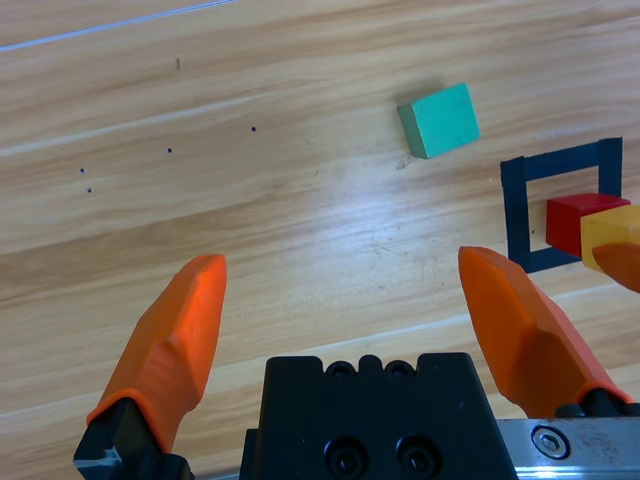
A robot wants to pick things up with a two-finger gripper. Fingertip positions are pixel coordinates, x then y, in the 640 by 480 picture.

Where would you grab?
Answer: [[406, 165], [447, 74]]

